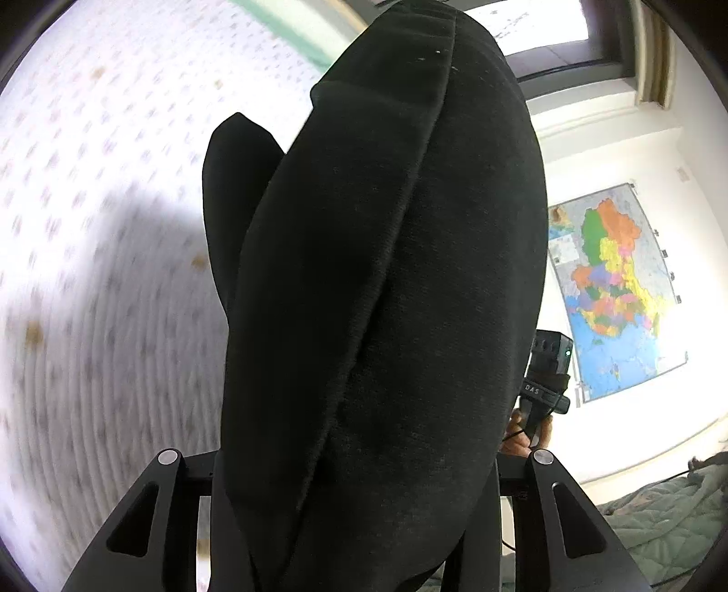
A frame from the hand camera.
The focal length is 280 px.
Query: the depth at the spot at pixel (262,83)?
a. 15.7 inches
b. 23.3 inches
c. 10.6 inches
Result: a.
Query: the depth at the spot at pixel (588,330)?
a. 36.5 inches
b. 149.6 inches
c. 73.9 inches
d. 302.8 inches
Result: a.
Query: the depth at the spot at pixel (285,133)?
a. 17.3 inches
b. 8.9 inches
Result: a.
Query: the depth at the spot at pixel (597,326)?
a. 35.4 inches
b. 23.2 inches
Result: a.
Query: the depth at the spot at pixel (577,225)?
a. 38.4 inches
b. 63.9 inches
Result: a.
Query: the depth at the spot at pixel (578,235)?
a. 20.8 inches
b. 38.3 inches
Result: b.
